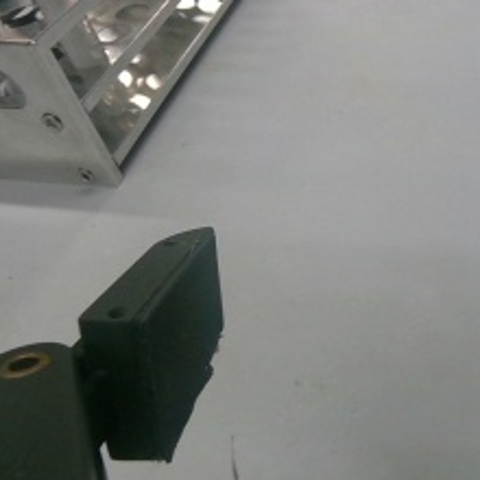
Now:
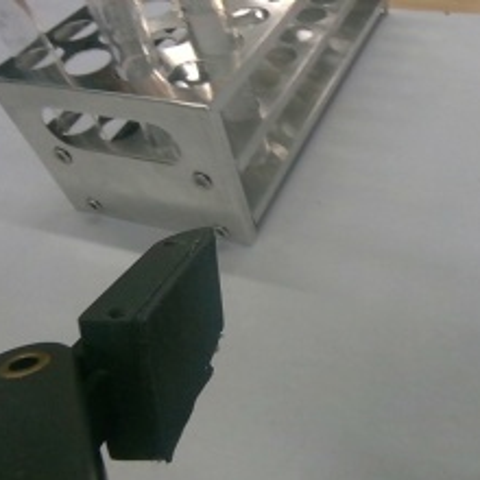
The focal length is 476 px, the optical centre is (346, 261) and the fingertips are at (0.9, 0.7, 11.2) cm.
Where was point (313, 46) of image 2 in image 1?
[165, 1]
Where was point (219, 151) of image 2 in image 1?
[59, 88]
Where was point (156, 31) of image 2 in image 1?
out of view
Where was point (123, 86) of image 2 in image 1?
out of view
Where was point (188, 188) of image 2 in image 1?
[42, 133]
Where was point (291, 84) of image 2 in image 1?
[141, 32]
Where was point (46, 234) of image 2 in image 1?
out of view
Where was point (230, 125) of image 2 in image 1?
[77, 70]
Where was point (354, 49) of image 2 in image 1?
[222, 9]
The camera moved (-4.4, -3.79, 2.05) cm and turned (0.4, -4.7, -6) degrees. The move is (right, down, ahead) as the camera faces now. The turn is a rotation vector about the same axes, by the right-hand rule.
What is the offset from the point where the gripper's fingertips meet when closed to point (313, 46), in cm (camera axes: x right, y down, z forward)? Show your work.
Match in image 1: (165, 1)
Lens distortion: small
Without the rotation = (165, 1) rotated by (-0.4, 4.7, 6) degrees = (236, -3)
Parallax in x = 236 − 313 = -77 px
Pixels from centre = 236 − 346 = -110 px
Depth = (focal length × move right − pixels from centre × move ahead) / parallax = (476 × (-4.4) − (-110) × 2.05) / (-77) = (-2094.4 − (-225.5)) / (-77) = -1868.9 / (-77) = 24.3 cm
Right of the camera = (x − centre x) × depth / focal length = (313 − 346) × 24.3 / 476 = -1.7 cm
Down from the camera = (y − centre y) × depth / focal length = (46 − 261) × 24.3 / 476 = -11.0 cm
Offset = (right, down, depth) − fingertips = (-1.7, -11.0, 24.3) − (0.9, 0.7, 11.2) = (-2.6, -11.7, 13.1) cm
Is that point where the fingertips would close? no
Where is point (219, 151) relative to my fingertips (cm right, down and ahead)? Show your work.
Match in image 1: (59, 88)
Lens distortion: small
Without the rotation = (59, 88) rotated by (-0.4, 4.7, 6) degrees = (129, 73)
Parallax in x = 129 − 219 = -90 px
Pixels from centre = 129 − 346 = -217 px
Depth = (focal length × move right − pixels from centre × move ahead) / parallax = (476 × (-4.4) − (-217) × 2.05) / (-90) = (-2094.4 − (-444.85)) / (-90) = -1649.55 / (-90) = 18.3 cm
Right of the camera = (x − centre x) × depth / focal length = (219 − 346) × 18.3 / 476 = -4.9 cm
Down from the camera = (y − centre y) × depth / focal length = (151 − 261) × 18.3 / 476 = -4.2 cm
Offset = (right, down, depth) − fingertips = (-4.9, -4.2, 18.3) − (0.9, 0.7, 11.2) = (-5.8, -4.9, 7.1) cm
Is that point where the fingertips would close? no
